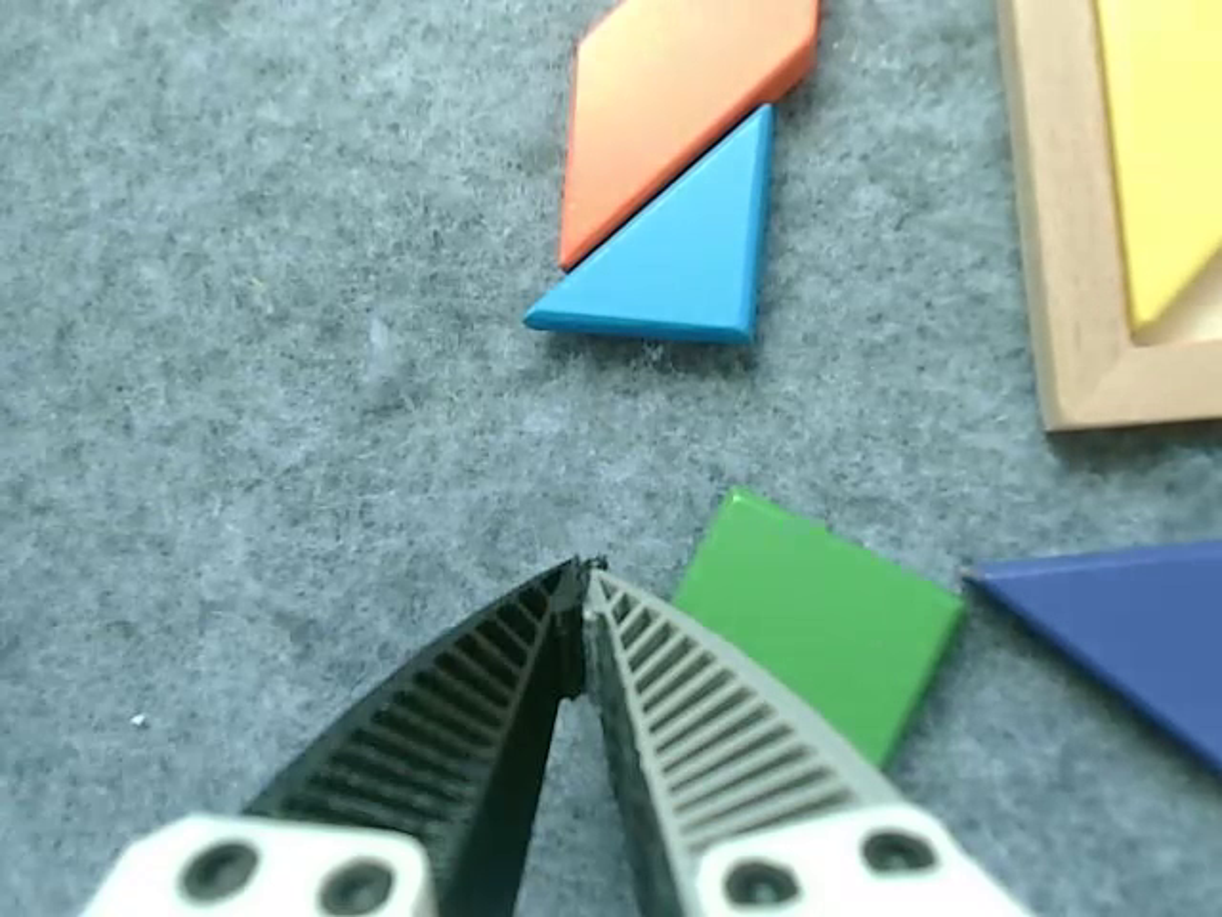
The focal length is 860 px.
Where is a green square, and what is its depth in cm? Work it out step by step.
Location: (823, 623)
Edge pixels: (690, 560), (926, 685)
Span in pixels = √((926 − 690)² + (685 − 560)²) = 267 px
Actual span ≈ 3.6 cm
Distance from the camera = focal length × actual span ÷ span in pixels = 860 × 3.6 ÷ 267 = 11.6 cm
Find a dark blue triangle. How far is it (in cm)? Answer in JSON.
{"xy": [1127, 610], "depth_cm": 11.2}
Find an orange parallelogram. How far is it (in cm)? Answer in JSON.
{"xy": [686, 85], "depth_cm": 12.6}
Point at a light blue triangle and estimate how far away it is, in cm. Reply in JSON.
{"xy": [667, 268], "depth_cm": 12.5}
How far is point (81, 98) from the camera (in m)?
0.15
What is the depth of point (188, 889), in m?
0.07
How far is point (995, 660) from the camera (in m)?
0.12
